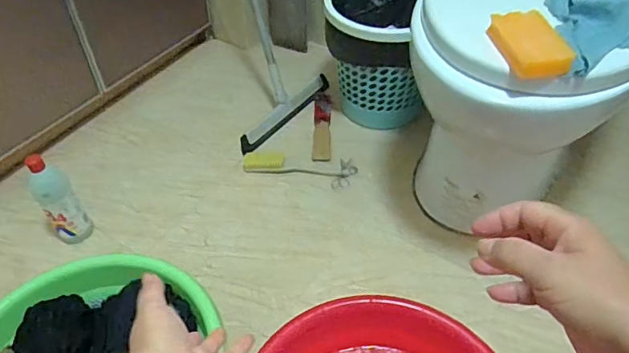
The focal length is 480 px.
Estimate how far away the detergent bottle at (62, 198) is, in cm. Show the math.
Edge pixels: (31, 155), (82, 241)
True size parallel to the image plane ≈ 18.2 cm
Apparent size = sqrt((82 - 31)^2 + (241 - 155)^2) = 100 px
Distance from the camera = focal length * true size / apparent size = 480 * 18.2 / 100 = 87.4 cm
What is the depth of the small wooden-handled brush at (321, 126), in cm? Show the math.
Edge pixels: (321, 93), (321, 161)
True size parallel to the image plane ≈ 16.1 cm
Apparent size = 161 - 93 = 68 px
Distance from the camera = focal length * true size / apparent size = 480 * 16.1 / 68 = 113.6 cm
